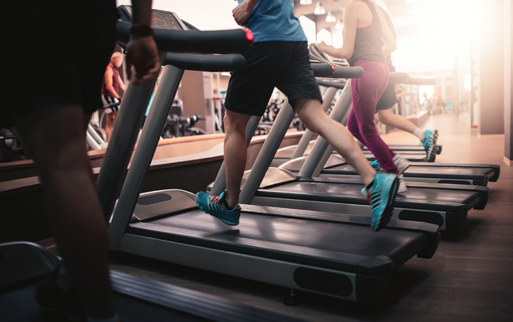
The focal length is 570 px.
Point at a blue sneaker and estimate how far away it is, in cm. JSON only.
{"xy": [381, 198], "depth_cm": 265.1}
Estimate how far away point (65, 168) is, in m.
1.581
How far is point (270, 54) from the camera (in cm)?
269.3
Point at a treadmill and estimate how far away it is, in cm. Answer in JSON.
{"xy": [258, 229], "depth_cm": 296.6}
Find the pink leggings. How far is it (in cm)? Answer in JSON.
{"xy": [368, 109], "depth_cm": 369.5}
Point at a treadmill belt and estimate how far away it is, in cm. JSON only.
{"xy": [291, 238], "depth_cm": 278.1}
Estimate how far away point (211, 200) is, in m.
2.889
